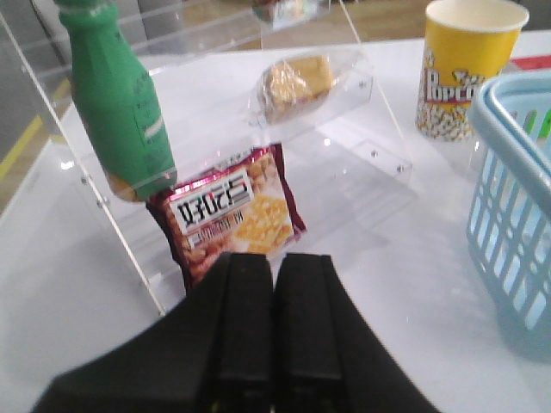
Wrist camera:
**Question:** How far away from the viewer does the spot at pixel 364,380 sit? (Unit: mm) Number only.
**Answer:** 69

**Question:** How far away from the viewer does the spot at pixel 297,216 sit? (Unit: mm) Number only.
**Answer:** 460

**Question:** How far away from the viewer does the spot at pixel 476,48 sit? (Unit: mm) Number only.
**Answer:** 499

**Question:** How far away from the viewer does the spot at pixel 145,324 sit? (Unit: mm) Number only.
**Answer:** 418

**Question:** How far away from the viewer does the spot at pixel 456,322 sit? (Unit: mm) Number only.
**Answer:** 402

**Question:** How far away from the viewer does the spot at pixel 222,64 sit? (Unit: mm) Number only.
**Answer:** 840

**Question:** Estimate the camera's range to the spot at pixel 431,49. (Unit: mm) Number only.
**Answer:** 536

